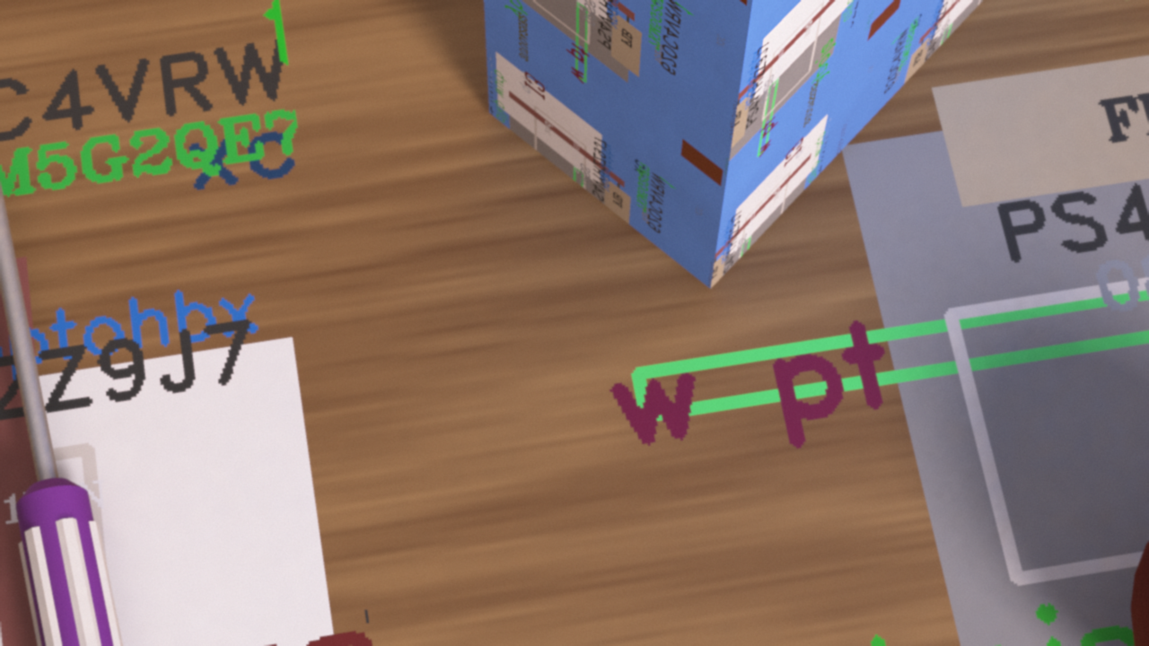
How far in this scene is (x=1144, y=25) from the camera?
1.727 feet

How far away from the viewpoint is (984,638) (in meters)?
0.474

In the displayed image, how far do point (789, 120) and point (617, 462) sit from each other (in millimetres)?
76

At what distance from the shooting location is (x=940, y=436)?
0.490 metres

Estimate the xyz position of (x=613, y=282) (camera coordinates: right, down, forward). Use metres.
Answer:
(0.008, -0.008, 0.502)

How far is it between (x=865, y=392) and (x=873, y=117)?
0.062m

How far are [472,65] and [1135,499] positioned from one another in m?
0.162

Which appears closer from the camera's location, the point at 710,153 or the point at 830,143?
the point at 710,153

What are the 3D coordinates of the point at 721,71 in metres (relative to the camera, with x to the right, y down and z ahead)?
(0.025, -0.043, 0.423)

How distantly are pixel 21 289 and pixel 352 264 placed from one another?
0.216ft

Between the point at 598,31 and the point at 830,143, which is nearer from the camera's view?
the point at 598,31

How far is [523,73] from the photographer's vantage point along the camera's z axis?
0.487 metres

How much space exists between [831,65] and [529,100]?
66 millimetres

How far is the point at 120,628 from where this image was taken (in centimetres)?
47.3

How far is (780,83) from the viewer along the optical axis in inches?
17.39

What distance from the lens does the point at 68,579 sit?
0.462 m

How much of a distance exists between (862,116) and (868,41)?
3.8 cm

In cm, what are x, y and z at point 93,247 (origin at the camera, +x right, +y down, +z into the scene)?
(-9.8, -1.5, 50.4)

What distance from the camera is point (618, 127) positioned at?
0.473 m

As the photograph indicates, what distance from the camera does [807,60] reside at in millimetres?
446
